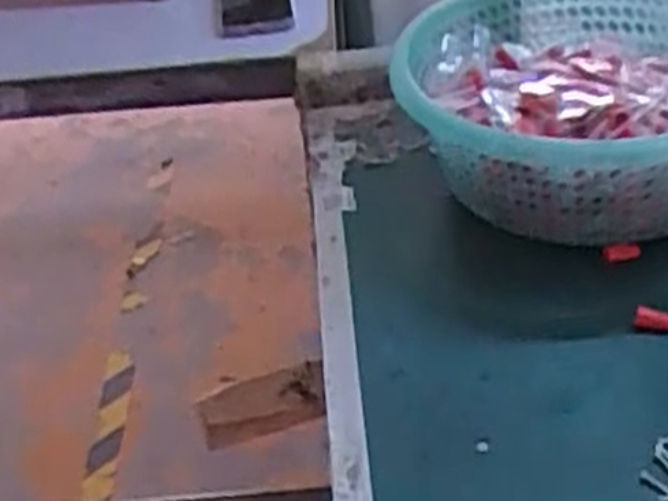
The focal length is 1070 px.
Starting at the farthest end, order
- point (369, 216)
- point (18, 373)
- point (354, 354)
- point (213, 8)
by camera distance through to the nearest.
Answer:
point (18, 373) > point (213, 8) > point (369, 216) > point (354, 354)

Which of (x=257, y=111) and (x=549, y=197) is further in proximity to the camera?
(x=257, y=111)

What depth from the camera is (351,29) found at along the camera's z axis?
56.72 inches

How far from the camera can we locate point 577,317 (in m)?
0.662

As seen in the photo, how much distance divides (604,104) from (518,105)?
56mm

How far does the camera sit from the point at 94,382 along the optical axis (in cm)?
176.9

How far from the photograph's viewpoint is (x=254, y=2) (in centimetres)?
118.6

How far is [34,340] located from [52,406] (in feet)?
0.510

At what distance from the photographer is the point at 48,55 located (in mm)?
1256

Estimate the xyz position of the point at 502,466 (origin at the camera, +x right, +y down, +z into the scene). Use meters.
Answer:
(0.092, 0.117, 0.582)

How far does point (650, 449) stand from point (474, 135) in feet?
0.716

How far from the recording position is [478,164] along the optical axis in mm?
691

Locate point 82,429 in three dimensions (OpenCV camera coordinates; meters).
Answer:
(-0.394, 0.281, 1.716)

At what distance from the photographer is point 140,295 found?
2.004 m

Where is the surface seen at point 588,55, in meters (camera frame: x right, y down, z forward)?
(0.177, -0.136, 0.734)

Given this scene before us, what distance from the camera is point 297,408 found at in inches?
56.71

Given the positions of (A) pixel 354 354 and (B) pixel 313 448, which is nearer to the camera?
(A) pixel 354 354

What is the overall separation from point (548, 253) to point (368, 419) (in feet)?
0.597

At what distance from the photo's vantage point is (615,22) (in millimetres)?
853

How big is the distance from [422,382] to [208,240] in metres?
1.488

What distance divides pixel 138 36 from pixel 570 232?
0.632m

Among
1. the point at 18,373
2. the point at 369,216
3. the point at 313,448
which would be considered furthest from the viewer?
the point at 18,373

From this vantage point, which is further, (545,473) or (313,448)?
(313,448)
